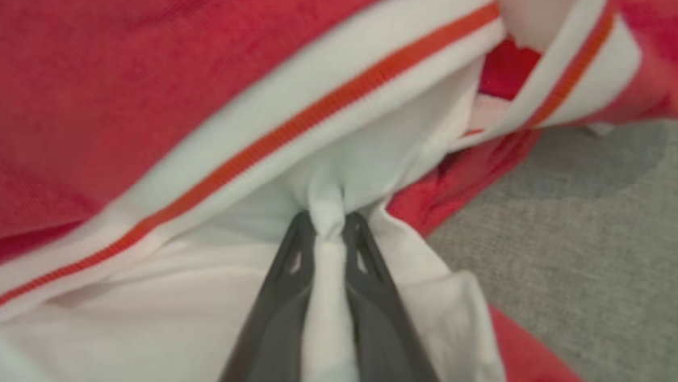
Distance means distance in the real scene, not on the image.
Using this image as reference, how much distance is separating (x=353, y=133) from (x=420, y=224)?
3.0 centimetres

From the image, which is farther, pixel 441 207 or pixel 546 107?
pixel 441 207

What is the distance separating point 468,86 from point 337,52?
3.3 centimetres

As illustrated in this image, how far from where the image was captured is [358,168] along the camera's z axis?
9.0cm

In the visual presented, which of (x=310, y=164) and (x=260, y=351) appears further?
(x=310, y=164)

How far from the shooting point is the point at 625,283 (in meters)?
0.093

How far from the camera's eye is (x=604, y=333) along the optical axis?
8.8 centimetres

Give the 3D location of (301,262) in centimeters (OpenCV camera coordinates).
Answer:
(-0.8, 1.5, 8.3)

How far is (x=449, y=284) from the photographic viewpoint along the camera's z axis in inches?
3.29

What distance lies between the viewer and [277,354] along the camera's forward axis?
6.5 centimetres

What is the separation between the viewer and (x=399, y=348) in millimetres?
65

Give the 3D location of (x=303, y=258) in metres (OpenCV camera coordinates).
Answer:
(-0.007, 0.015, 0.084)

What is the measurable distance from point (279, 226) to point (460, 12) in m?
0.062

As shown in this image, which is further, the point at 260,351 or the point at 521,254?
the point at 521,254

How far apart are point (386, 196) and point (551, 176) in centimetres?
4.7

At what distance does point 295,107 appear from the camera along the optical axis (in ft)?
0.257

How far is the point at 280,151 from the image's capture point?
0.081m

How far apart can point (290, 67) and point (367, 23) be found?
0.017 m

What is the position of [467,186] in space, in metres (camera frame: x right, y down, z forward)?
(0.033, -0.001, 0.103)

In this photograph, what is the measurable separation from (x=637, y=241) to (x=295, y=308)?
0.084 meters

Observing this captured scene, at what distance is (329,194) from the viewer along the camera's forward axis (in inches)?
3.59
